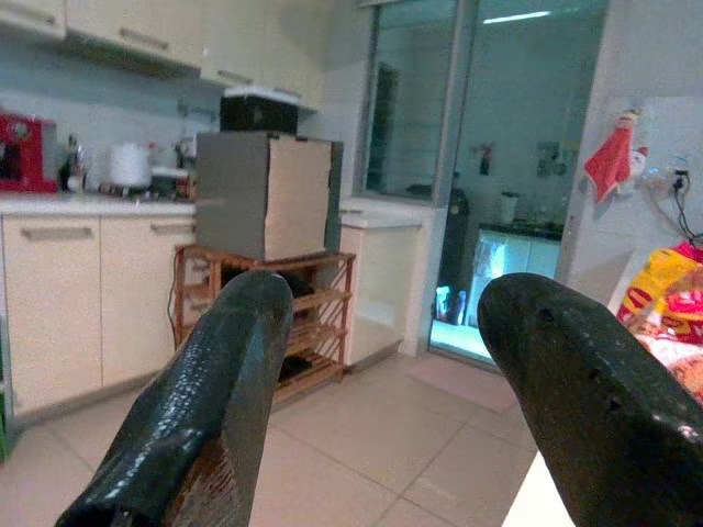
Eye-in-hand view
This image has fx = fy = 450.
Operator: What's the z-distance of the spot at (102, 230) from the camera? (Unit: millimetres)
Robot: about 1322 millimetres
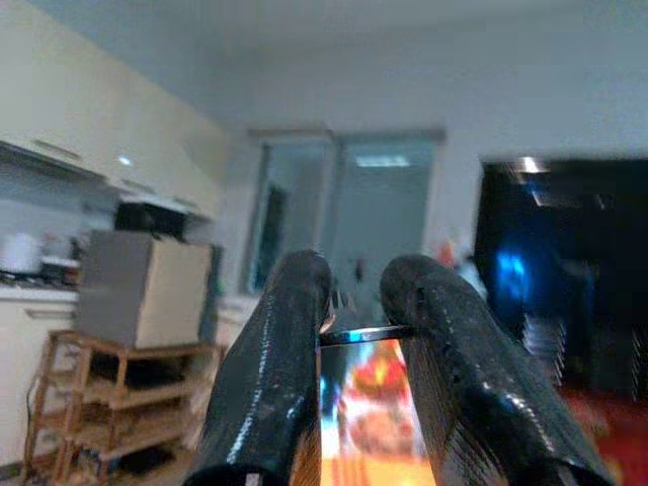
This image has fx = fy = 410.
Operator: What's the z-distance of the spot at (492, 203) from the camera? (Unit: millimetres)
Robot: about 675 millimetres
